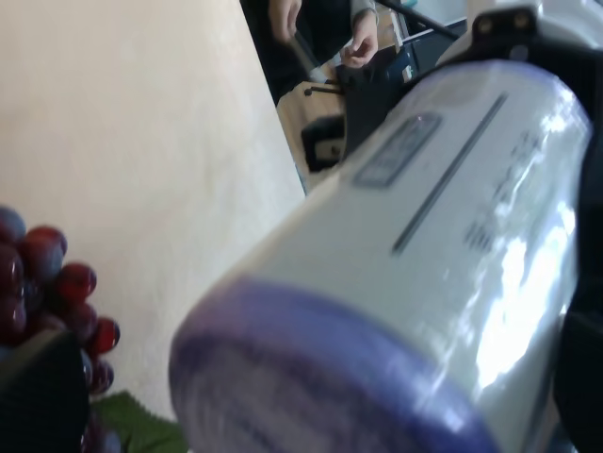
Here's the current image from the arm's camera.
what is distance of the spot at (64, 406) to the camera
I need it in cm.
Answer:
11 cm
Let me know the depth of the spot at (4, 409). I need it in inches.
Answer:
4 in
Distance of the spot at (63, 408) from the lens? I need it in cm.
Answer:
11 cm
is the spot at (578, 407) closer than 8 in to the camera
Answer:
yes
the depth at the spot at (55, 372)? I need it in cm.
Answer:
11 cm
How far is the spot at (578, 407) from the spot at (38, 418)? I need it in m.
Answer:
0.10 m
